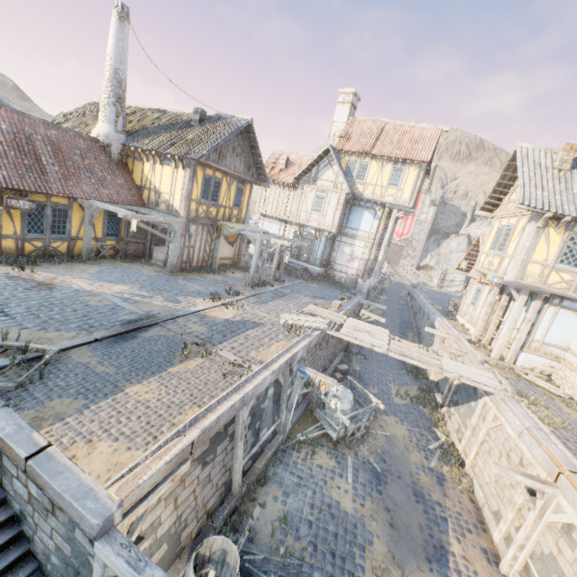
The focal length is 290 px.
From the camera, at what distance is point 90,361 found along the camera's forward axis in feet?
22.9

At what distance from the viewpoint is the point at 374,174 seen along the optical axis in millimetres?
21031

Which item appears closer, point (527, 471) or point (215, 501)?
point (215, 501)

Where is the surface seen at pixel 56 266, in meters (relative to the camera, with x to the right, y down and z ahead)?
(-9.95, -0.95, 12.36)

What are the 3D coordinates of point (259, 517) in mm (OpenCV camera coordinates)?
(-776, 6053, 7641)

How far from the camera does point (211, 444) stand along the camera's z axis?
6484 mm

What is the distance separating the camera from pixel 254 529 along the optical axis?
7.32 metres

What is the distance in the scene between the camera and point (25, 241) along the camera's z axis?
11.9m

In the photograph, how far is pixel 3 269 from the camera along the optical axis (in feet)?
35.4

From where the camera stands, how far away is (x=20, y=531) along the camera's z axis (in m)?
4.87

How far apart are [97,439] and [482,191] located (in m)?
98.1

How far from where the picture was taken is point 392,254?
5466 centimetres

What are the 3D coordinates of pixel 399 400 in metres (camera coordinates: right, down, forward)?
(5.78, 5.82, 14.97)

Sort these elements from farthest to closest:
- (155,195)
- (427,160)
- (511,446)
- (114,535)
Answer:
(427,160) > (155,195) > (511,446) > (114,535)

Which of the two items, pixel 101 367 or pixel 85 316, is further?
pixel 85 316

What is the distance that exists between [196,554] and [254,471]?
2.50 meters

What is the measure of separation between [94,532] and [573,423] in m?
13.9

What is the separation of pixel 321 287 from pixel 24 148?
1713 centimetres

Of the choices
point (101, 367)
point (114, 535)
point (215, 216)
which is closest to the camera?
point (114, 535)

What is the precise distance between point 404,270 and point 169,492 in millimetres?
49366

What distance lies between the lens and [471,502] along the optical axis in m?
9.77

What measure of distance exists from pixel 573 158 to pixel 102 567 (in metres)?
20.1

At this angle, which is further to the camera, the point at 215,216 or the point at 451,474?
the point at 215,216
